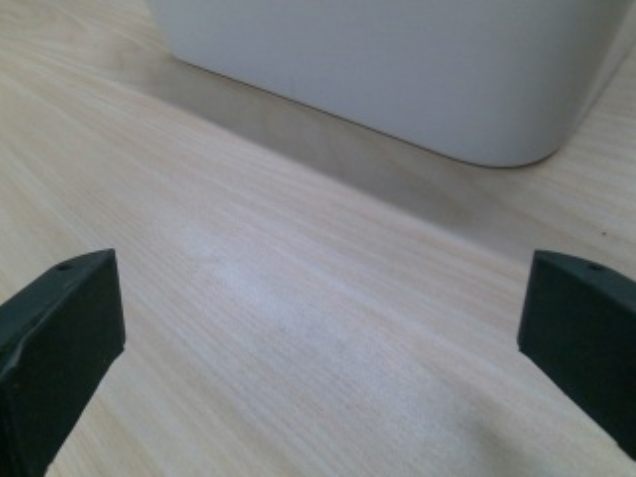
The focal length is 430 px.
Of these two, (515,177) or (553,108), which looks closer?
(553,108)

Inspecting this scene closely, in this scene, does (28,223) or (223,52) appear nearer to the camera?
(28,223)

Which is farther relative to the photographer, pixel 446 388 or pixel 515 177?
pixel 515 177

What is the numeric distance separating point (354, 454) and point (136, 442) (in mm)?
68

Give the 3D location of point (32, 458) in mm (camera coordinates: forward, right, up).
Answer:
(60, -42, -32)

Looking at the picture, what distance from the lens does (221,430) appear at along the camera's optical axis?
0.430 ft

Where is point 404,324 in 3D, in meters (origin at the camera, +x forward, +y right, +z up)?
(0.145, 0.028, -0.028)

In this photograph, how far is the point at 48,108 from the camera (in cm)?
26.0

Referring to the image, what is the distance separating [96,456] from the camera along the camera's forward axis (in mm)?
130

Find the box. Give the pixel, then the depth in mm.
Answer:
(398,68), 165 mm

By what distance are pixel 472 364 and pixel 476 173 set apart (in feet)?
0.26

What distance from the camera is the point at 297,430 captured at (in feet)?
0.42

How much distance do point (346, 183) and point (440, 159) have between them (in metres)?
0.04

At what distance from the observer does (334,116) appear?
213 millimetres

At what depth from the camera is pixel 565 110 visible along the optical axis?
15.6 centimetres

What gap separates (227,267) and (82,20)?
0.29 m

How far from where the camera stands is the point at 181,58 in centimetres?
26.2

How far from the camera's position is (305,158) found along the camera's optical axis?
19.9 centimetres
